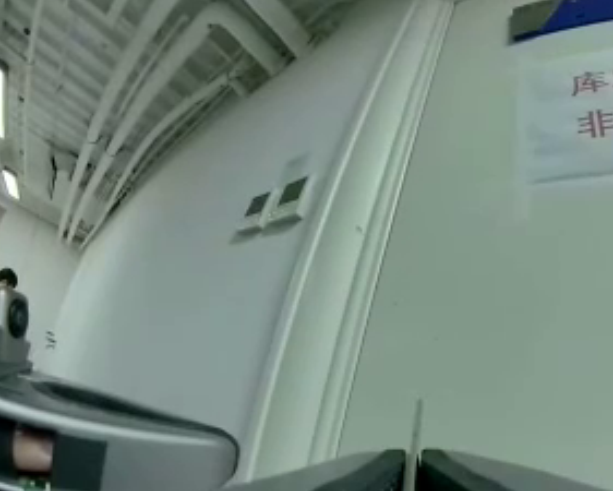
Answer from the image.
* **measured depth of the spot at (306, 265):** 41.4 cm
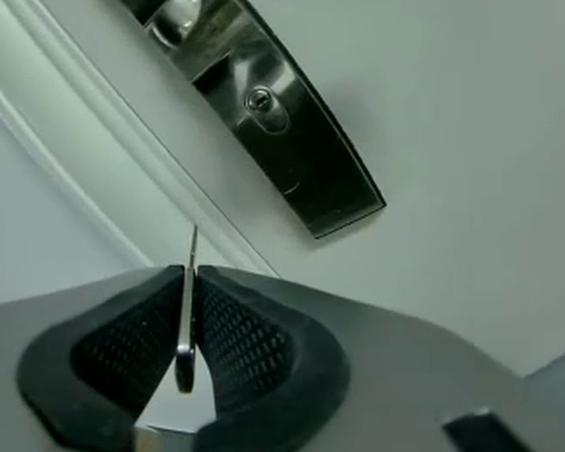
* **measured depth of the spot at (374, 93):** 17.5 cm
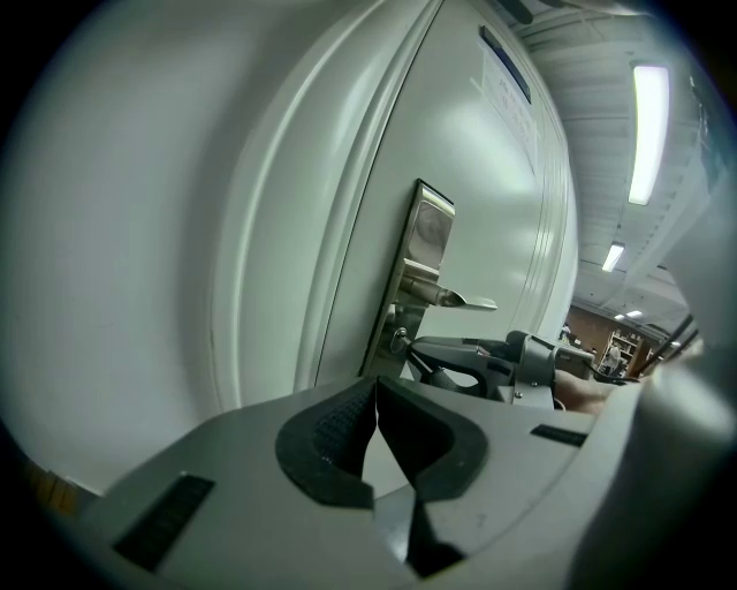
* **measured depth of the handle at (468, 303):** 17.6 cm
